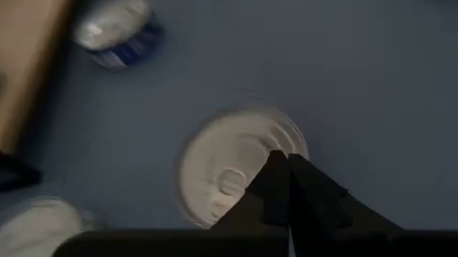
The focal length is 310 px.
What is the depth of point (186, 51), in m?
0.31
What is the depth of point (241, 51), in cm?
29.1
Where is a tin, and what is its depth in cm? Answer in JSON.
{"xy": [118, 33], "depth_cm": 30.1}
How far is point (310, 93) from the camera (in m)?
0.24
